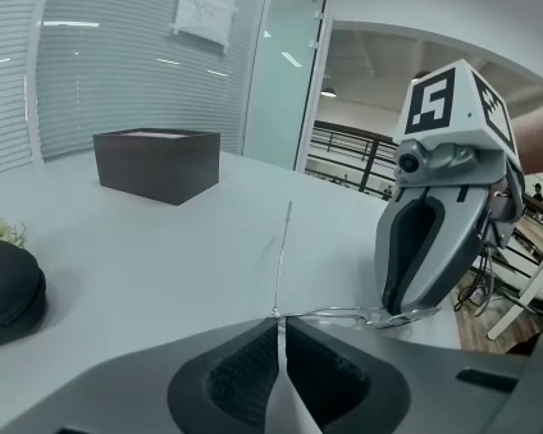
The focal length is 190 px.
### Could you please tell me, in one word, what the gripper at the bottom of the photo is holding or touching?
Glasses

### is the camera less than 130 millimeters away from the spot at pixel x=366, y=245
no

### Distance from camera to the box @ x=158, y=165: does it exceed 600 millimeters?
no

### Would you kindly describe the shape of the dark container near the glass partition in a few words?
Rectangular, like a box

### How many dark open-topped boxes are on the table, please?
Just one

